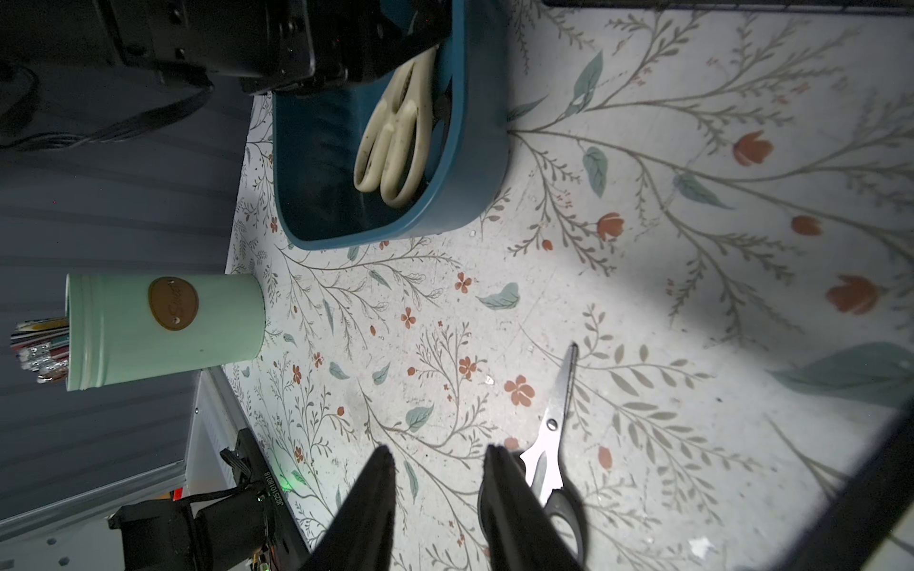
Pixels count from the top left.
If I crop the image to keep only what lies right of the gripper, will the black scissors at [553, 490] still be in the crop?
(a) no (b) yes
b
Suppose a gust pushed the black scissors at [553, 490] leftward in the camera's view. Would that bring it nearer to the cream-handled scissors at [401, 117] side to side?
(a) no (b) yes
b
